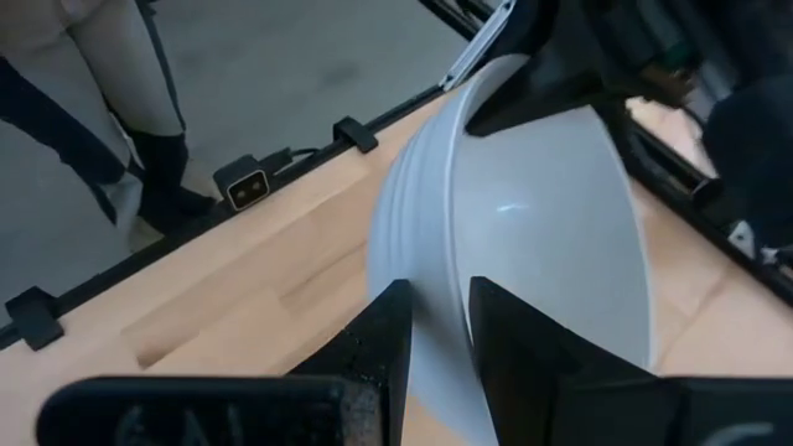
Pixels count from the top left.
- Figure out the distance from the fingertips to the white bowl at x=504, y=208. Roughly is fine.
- approx 9cm
